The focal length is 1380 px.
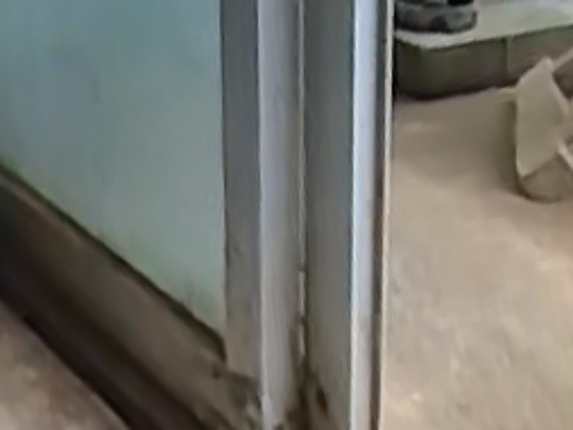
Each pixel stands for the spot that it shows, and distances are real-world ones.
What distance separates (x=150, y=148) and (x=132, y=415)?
0.551 m

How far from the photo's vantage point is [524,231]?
102.0cm

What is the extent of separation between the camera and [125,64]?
134.2 centimetres

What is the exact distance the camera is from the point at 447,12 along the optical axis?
129.5 centimetres

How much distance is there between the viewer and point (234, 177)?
0.803 metres

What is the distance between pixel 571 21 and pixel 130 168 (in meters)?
0.474

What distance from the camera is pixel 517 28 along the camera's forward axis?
4.286 feet

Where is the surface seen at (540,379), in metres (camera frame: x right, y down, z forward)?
(0.160, 0.104, 0.865)

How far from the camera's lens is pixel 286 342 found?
80.5 cm

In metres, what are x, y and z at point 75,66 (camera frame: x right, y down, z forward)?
(-0.204, -0.144, 1.361)

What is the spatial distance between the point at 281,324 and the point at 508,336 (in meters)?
0.174

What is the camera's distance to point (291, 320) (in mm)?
805

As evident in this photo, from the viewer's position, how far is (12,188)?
105.4cm

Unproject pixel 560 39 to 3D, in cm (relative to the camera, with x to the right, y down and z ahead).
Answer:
(25.8, -16.6, 128.9)

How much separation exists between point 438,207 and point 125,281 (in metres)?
0.270

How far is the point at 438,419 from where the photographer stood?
0.886 meters
